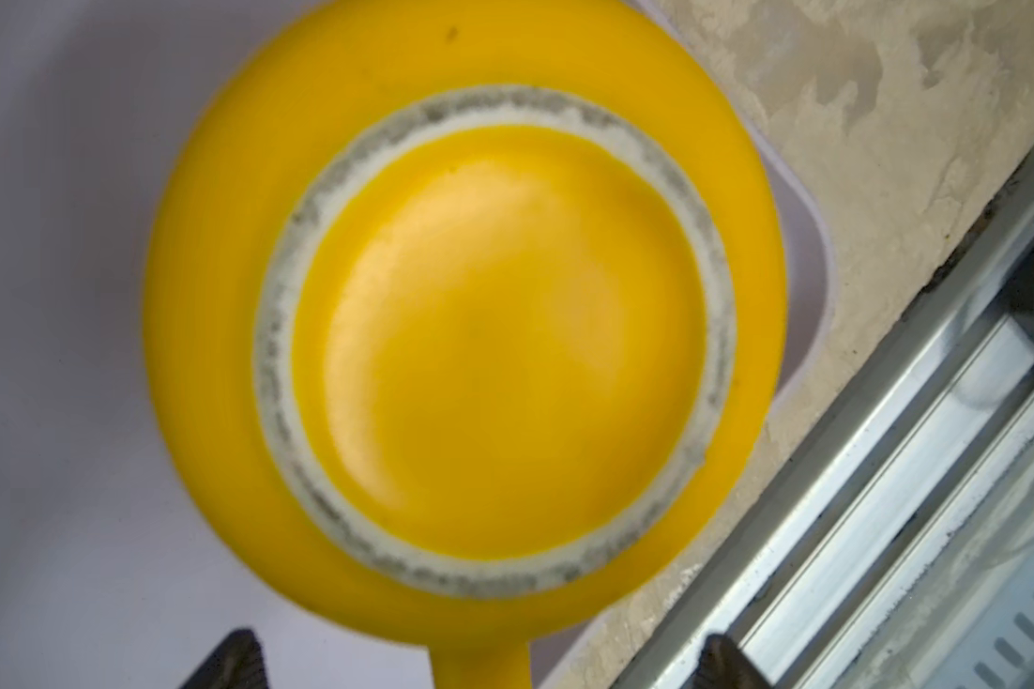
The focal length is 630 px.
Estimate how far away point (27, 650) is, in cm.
15.7
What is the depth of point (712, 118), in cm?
7.2
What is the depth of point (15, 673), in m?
0.158
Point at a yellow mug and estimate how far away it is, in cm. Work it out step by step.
Position in the image: (467, 266)
Edges: (239, 556), (695, 63)
Size in pixels = √((695 - 239)² + (556 - 63)²) = 672 px
Actual size ≈ 7.2 cm
Distance = focal length · actual size / size in pixels = 630 · 7.2 / 672 = 6.8 cm
